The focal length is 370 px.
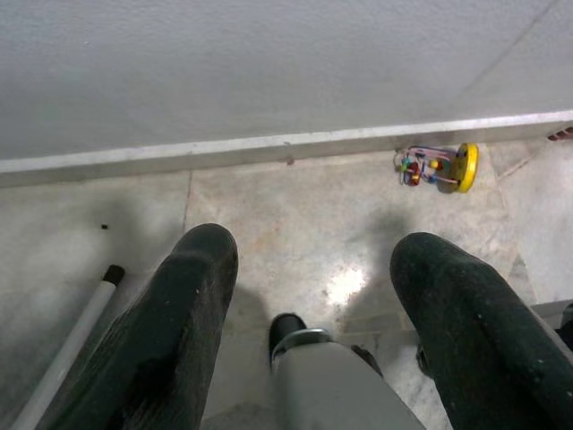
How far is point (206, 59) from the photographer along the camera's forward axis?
0.34 metres

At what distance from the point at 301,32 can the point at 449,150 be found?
0.44 metres

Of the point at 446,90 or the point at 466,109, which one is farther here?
the point at 466,109

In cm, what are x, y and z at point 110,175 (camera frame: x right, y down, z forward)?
(-30.9, -6.9, 62.4)

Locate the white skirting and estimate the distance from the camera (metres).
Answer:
(268, 143), 0.574 metres

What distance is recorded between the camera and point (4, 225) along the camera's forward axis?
0.62 m

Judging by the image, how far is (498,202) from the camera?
675 millimetres

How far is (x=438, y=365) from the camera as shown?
82 millimetres

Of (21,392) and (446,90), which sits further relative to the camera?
(21,392)

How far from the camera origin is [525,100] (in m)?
0.54

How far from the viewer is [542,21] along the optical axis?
34.5cm

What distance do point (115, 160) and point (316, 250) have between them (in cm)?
36.0

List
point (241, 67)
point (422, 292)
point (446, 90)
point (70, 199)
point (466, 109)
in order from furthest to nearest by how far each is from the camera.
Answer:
point (70, 199)
point (466, 109)
point (446, 90)
point (241, 67)
point (422, 292)

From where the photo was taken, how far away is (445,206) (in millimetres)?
667

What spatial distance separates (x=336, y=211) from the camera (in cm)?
65.3

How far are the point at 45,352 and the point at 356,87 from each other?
2.097 feet

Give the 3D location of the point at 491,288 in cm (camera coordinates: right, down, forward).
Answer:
(3.8, 1.4, 6.7)

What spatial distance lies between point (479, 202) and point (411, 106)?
0.914 ft
